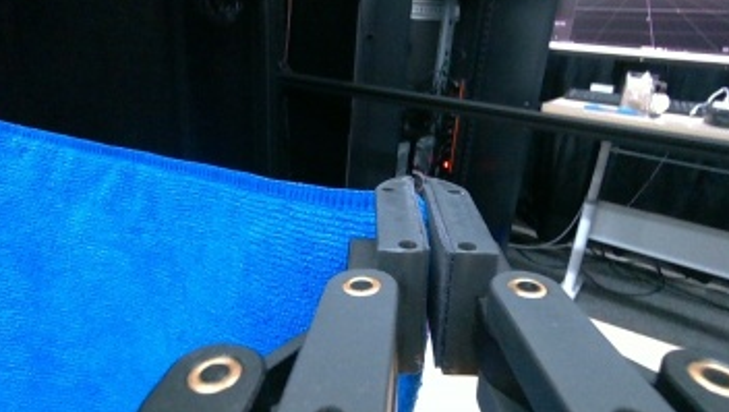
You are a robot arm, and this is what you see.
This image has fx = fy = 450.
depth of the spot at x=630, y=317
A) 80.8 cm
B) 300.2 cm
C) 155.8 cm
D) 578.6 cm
C
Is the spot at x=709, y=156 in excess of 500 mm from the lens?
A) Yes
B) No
A
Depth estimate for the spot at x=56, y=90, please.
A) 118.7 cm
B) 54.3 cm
A
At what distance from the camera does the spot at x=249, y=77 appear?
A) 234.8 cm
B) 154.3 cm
B
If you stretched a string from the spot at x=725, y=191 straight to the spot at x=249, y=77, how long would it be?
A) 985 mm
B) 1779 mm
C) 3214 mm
B
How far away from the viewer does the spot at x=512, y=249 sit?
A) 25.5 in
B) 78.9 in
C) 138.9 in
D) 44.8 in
B
